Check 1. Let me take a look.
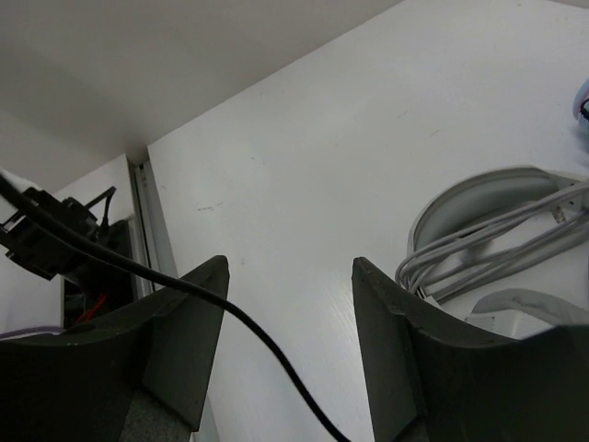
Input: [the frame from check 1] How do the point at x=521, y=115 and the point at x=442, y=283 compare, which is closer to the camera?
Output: point at x=442, y=283
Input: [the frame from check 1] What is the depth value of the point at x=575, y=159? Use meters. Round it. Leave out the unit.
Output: 0.38
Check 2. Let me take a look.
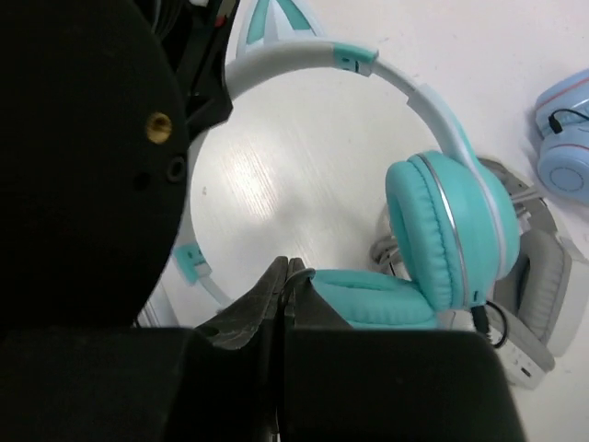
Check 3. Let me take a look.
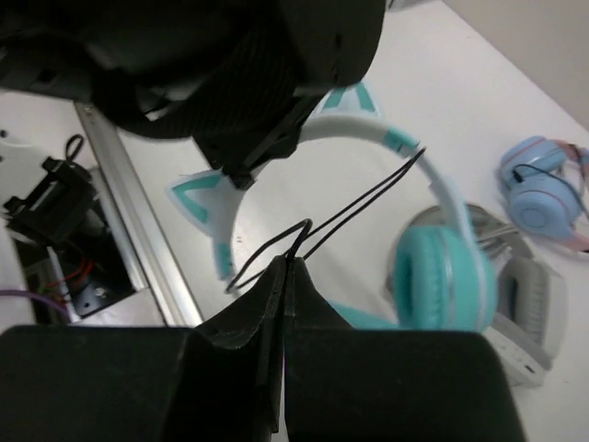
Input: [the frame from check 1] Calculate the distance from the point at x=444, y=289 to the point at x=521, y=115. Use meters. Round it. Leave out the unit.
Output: 0.26
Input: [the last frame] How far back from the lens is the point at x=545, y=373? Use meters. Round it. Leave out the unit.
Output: 0.36
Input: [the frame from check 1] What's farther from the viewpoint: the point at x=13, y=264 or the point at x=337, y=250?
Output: point at x=13, y=264
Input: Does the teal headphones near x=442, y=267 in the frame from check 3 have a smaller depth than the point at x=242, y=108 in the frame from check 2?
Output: Yes.
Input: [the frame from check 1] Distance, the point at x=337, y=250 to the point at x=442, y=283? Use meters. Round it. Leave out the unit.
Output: 0.12
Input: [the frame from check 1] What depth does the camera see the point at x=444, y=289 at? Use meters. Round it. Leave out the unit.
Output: 0.33
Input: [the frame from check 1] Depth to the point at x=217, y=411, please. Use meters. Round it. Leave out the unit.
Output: 0.33
